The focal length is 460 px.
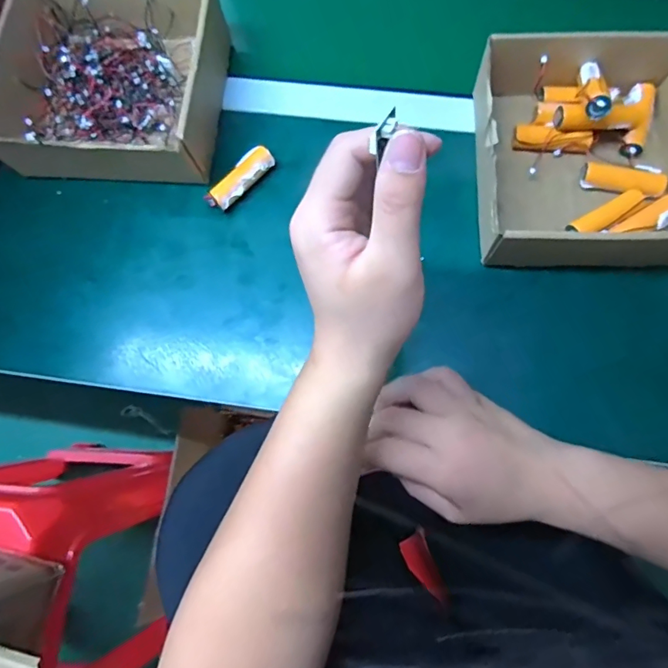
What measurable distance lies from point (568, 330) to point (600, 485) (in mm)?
141

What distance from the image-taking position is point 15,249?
1.557ft

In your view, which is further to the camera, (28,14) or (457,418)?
(28,14)

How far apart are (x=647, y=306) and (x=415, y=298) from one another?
304mm

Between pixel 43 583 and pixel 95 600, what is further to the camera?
pixel 95 600

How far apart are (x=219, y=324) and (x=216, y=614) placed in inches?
9.21

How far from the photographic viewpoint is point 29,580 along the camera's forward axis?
0.555 metres

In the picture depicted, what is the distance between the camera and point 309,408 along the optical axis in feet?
0.878

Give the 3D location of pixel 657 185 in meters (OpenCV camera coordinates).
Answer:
(0.295, -0.136, 0.396)

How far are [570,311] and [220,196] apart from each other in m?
0.345

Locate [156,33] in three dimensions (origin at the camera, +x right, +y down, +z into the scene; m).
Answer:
(-0.185, -0.316, 0.477)

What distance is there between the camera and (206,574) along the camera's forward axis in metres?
0.289

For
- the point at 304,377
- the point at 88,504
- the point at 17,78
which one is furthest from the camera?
the point at 88,504

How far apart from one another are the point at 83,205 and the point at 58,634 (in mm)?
540

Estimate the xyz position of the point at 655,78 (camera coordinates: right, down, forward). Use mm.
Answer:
(306, -244, 410)

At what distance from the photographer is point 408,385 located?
35.8 centimetres

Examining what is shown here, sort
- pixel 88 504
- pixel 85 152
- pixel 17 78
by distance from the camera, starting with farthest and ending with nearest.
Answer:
pixel 88 504 → pixel 17 78 → pixel 85 152

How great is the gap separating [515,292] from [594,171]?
0.134 meters

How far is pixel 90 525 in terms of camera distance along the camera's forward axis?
748 mm

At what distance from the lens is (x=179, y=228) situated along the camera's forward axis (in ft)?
1.506

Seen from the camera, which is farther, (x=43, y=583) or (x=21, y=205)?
(x=43, y=583)

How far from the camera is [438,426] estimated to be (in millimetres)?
342

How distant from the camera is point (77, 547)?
2.318ft
